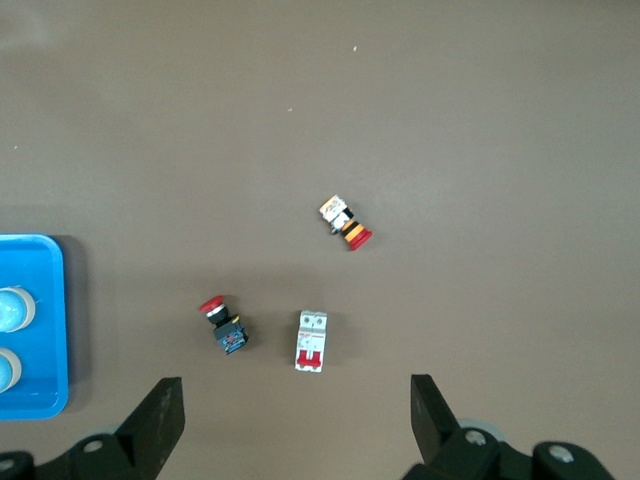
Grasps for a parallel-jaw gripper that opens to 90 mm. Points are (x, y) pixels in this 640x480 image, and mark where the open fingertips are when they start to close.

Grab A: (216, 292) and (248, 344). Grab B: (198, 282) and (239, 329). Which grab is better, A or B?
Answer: A

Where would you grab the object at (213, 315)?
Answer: [[210, 330], [245, 310]]

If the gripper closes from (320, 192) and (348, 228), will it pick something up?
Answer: No

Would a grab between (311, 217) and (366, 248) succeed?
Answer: No

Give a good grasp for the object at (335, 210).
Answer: [[328, 237], [358, 209]]

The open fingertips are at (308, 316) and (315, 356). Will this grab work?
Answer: No

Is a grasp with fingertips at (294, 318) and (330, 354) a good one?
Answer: Yes

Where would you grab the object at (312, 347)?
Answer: [[291, 334], [332, 338]]

